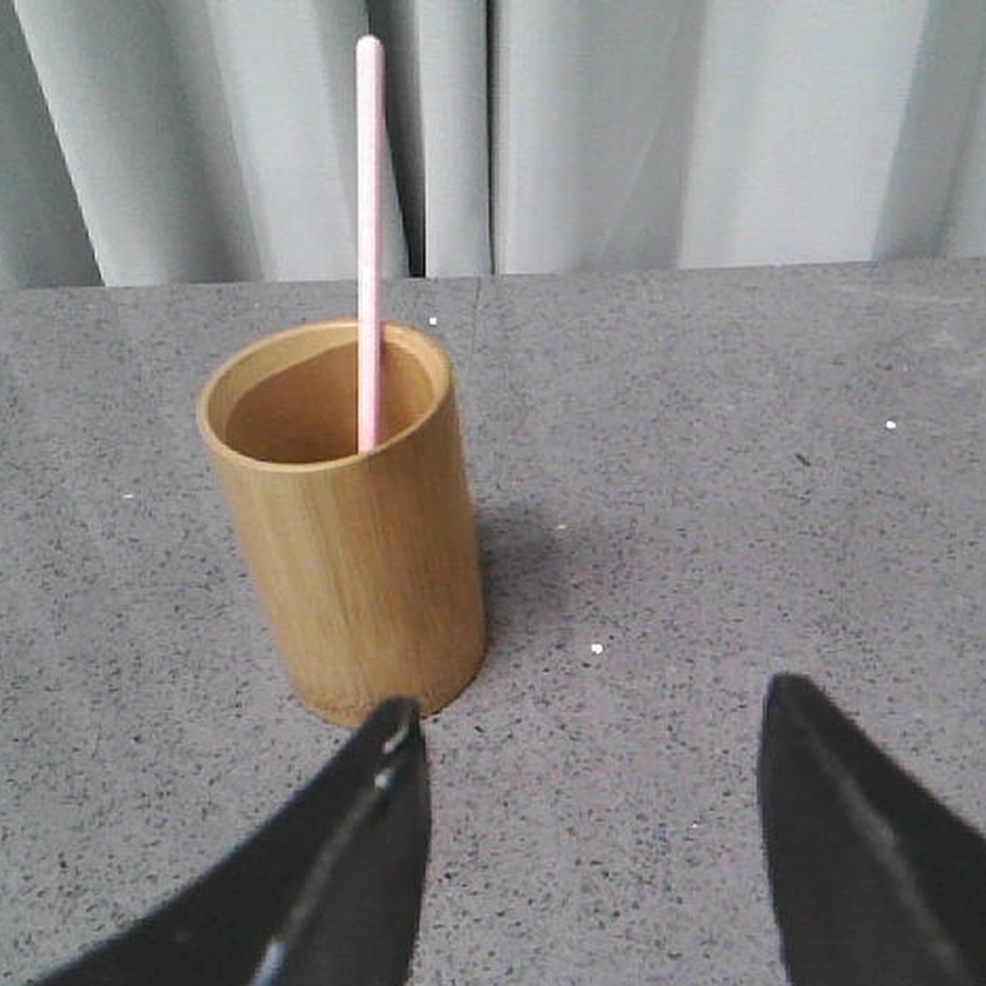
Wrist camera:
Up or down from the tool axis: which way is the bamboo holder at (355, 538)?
down
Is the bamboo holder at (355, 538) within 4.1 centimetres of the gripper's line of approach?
no
